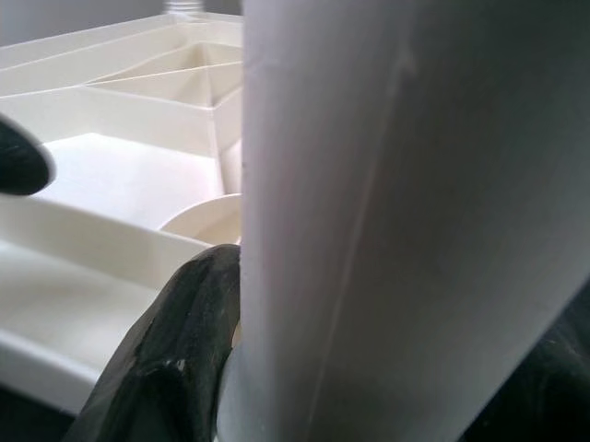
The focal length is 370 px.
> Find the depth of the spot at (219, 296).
The spot at (219, 296) sits about 6.9 cm away.
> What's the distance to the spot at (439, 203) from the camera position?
That's 5.0 cm.
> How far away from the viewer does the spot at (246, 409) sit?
The camera is 6.4 cm from the spot at (246, 409).
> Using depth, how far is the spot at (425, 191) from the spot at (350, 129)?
I get 1.3 cm.
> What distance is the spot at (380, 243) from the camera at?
Approximately 5.3 cm.
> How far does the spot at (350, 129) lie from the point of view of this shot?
It's about 5.0 cm away.
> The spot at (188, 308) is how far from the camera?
Its depth is about 6.6 cm.
